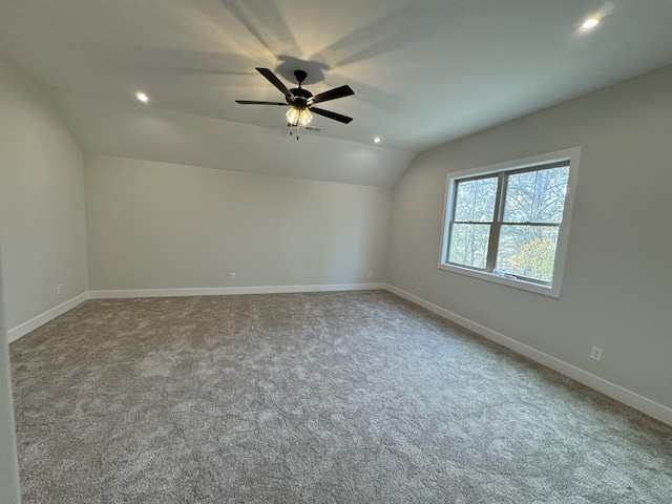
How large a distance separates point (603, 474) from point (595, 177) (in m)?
2.38

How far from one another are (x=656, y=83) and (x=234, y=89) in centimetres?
376

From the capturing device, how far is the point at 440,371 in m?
2.53

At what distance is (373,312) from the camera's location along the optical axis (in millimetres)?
4133

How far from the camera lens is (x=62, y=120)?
334 cm

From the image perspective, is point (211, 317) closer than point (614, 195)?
No

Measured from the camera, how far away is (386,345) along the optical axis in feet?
9.87

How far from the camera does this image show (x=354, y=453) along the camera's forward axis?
1.58m

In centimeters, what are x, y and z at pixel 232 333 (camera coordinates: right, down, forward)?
(-127, 100, 313)

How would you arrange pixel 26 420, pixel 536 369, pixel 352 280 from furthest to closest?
pixel 352 280, pixel 536 369, pixel 26 420

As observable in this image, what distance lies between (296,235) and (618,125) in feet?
14.4

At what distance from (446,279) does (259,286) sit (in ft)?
11.0

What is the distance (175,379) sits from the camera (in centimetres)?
221

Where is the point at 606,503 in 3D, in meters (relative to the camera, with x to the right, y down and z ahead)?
(1.46, 1.36, 1.38)

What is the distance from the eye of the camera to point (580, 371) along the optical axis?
2.49 metres

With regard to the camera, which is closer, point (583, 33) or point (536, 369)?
point (583, 33)

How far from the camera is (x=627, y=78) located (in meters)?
2.21

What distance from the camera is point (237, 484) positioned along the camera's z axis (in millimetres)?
1362

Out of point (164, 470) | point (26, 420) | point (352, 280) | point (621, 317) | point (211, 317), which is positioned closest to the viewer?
point (164, 470)

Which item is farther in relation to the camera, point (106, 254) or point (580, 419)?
point (106, 254)

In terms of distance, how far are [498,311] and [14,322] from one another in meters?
5.48

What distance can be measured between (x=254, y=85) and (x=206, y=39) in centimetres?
66

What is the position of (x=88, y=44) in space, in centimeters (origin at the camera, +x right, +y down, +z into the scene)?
(-206, -172, 213)
